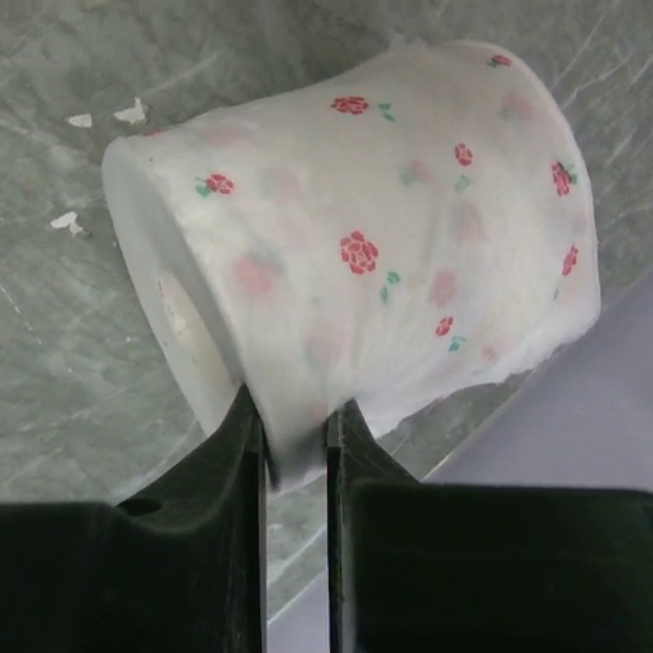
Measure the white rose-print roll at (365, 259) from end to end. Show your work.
Real span ≈ 14.1 cm
Edge pixels: (153, 331), (589, 185)
Span in the image = √((589 − 153)² + (331 − 185)²) = 460 px
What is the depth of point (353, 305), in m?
0.128
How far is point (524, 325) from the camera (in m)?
0.155
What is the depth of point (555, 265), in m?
0.155
